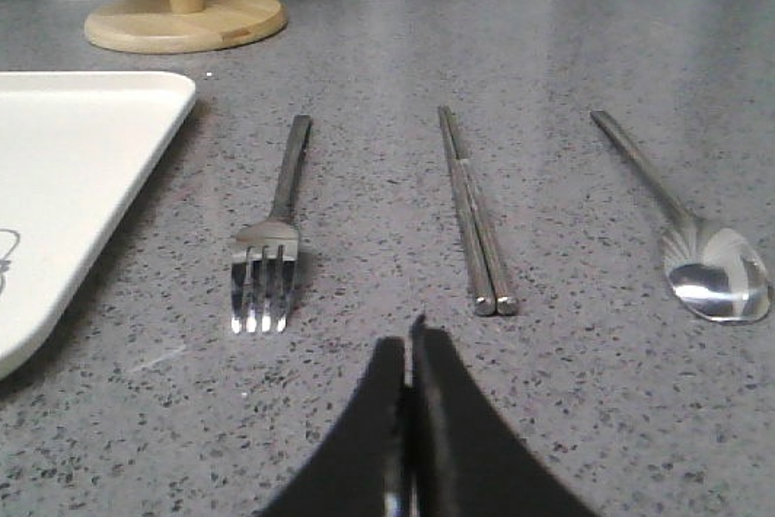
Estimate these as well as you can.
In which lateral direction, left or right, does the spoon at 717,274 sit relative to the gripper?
right
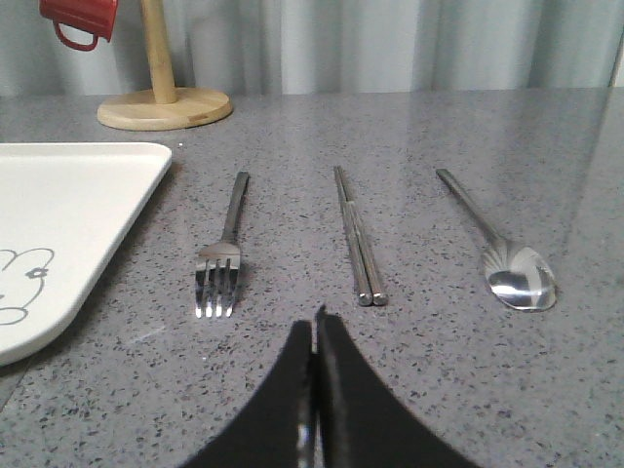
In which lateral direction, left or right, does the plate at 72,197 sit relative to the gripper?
left
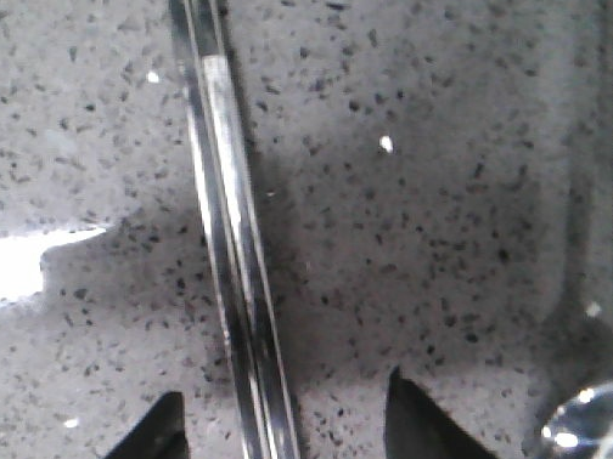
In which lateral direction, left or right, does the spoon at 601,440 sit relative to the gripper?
right
